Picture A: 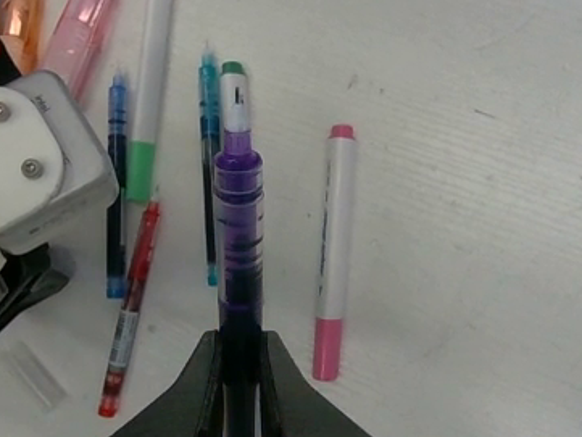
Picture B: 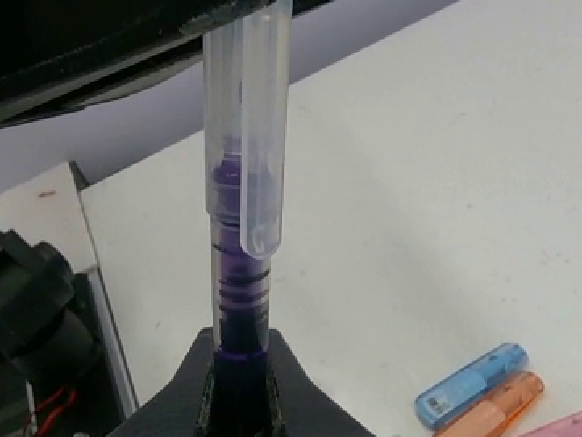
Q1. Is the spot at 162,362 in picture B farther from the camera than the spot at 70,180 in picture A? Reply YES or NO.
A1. YES

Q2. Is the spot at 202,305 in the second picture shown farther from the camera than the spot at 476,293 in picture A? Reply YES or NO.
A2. YES

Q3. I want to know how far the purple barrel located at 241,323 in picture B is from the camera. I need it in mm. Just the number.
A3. 103

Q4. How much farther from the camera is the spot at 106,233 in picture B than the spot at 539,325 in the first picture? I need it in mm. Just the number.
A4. 361

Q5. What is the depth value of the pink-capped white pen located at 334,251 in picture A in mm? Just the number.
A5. 307

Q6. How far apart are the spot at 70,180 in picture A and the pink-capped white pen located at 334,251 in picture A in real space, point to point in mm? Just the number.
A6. 155

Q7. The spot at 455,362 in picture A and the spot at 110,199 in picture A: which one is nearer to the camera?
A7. spot at 110,199 in picture A

